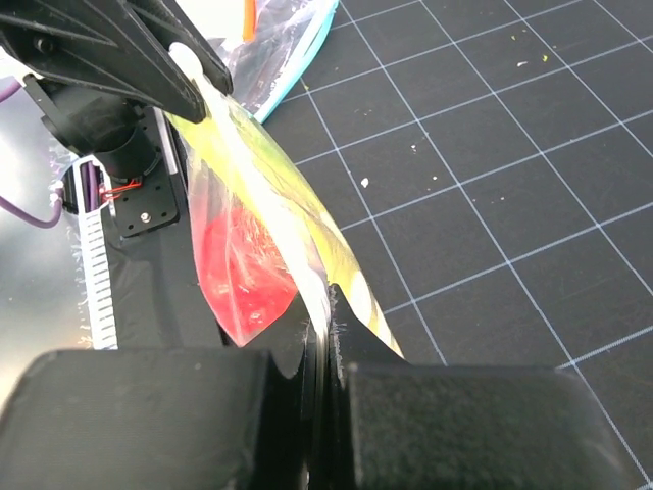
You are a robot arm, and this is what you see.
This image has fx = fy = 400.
The camera's distance to the spot at x=88, y=330 is greater than its distance to the spot at x=86, y=65 by 24.6 centimetres.
Out of the spot at x=337, y=302 and the spot at x=632, y=412, the one further from the camera is the spot at x=632, y=412.
The spot at x=418, y=143 is at a depth of 48.0 centimetres.
